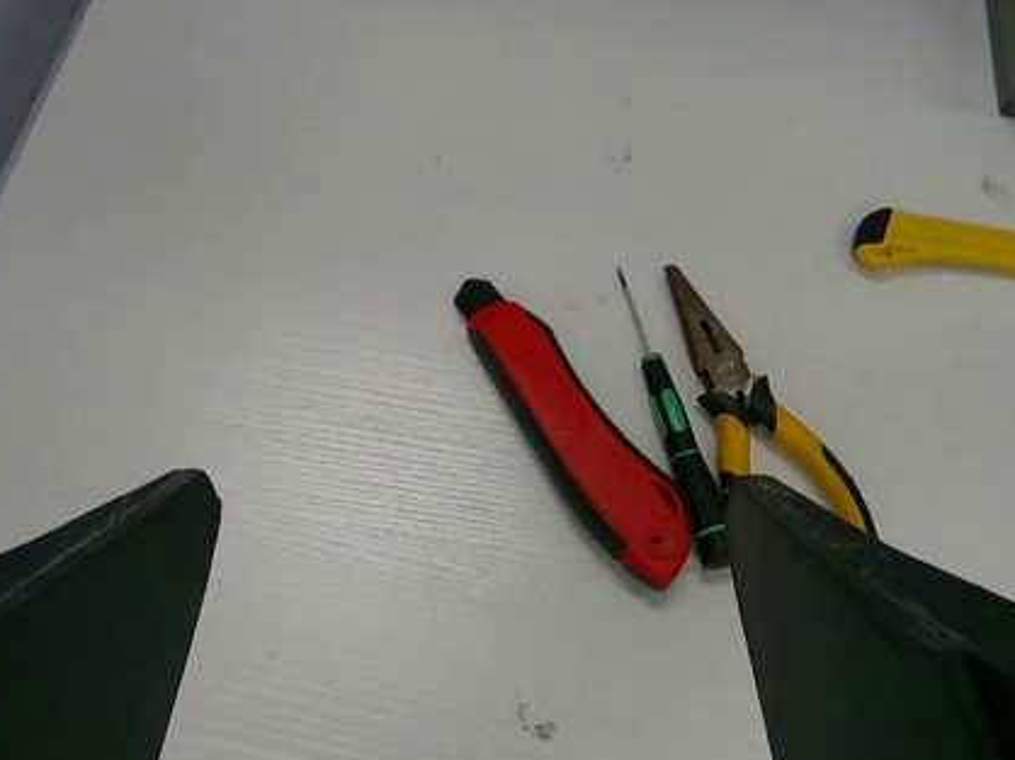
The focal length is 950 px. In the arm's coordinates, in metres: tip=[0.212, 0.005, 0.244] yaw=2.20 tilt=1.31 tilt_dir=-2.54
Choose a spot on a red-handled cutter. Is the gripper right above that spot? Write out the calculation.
Red-handled cutter: at (576, 438)
Going straight down, the gripper lands at: (437, 683)
Error right in the image ≈ 0.052 m
Error up in the image ≈ 0.092 m
Image right, in the arm's axes = (cos(yaw), sin(yaw)) = (cos(2.20), sin(2.20)) = (-0.589, 0.808)
Image up, in the arm's axes = (-sin(yaw), cos(yaw)) = (-0.808, -0.589)
Move = error right · image right + error up · image up = 0.052 · (-0.589, 0.808) + 0.092 · (-0.808, -0.589) = (-0.105, -0.012) m
Target = tip + move = (0.212, 0.005) + (-0.105, -0.012) = (0.107, -0.007) m
Length of the move = √((-0.105)² + (-0.012)²) = 0.106 m
Lined up (within 0.02 m)? 0.106 ≥ 0.02, so no
